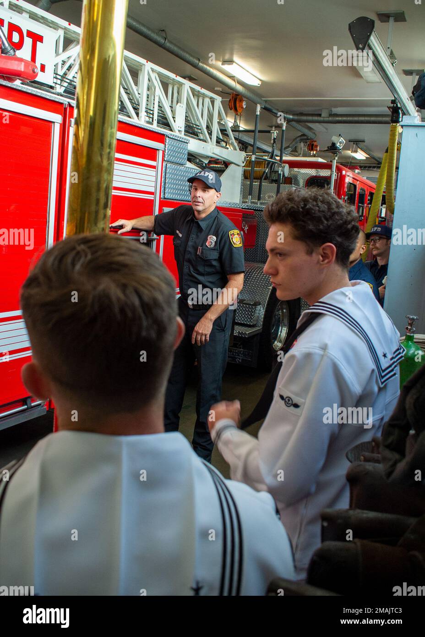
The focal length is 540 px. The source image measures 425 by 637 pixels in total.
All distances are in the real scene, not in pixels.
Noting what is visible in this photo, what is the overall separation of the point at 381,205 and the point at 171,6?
4917 millimetres

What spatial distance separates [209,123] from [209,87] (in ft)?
27.3

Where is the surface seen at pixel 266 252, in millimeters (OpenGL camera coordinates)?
(730, 897, -7371)

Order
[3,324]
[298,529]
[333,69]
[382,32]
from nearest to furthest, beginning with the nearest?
[298,529]
[3,324]
[382,32]
[333,69]

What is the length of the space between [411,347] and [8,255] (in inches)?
101

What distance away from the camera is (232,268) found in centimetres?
409

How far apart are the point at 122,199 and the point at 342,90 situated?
451 inches

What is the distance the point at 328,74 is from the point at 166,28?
423 centimetres

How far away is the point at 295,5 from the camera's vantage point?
8680 mm

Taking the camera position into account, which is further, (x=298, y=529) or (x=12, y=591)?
(x=298, y=529)

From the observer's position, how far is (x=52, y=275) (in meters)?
0.77

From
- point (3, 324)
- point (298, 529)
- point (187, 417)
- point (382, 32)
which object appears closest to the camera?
point (298, 529)

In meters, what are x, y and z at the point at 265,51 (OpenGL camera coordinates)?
(1.09, 5.47, -11.16)

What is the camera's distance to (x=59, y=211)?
12.9ft

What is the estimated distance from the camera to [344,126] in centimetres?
1822

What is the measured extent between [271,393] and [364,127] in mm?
18020

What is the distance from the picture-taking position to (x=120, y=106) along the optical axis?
5258 mm

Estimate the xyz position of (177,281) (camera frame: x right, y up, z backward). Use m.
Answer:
(-0.35, 0.36, -5.30)

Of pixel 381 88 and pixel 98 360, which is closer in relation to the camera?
pixel 98 360

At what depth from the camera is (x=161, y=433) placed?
81cm

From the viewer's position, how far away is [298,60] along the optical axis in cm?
1171

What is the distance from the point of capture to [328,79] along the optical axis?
12.9 metres

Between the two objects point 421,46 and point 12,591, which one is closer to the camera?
point 12,591
